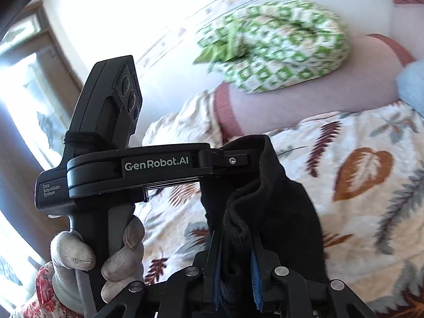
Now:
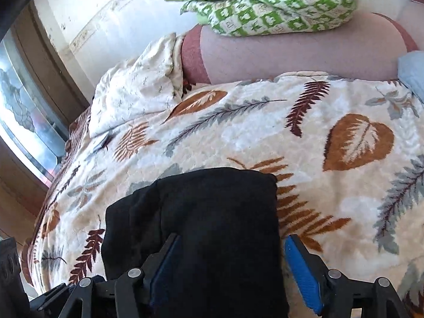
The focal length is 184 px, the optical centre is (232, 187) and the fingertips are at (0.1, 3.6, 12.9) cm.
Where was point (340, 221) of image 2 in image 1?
[345, 237]
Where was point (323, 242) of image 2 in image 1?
[330, 252]
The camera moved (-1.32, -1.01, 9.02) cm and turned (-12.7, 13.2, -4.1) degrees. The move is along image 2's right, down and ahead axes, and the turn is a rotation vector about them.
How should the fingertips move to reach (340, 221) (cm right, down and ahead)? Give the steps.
Same point in image 1: (345, 237)
Lens distortion: too large to triangulate
Depth by eye: about 16.4 cm
Right of the camera: about 11.2 cm
Down from the camera: about 3.5 cm
Offset = (right, down, depth) - fingertips = (11.2, 3.5, 16.4) - (0.1, 3.6, 12.9) = (11.1, -0.1, 3.5) cm
Would closing now pinch that exact spot? no
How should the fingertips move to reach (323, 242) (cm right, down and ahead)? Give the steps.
Same point in image 1: (330, 252)
Lens distortion: too large to triangulate
Depth by eye: about 14.7 cm
Right of the camera: about 8.3 cm
Down from the camera: about 5.0 cm
Offset = (right, down, depth) - fingertips = (8.3, 5.0, 14.7) - (0.1, 3.6, 12.9) = (8.2, 1.4, 1.8) cm
Would closing now pinch that exact spot? no
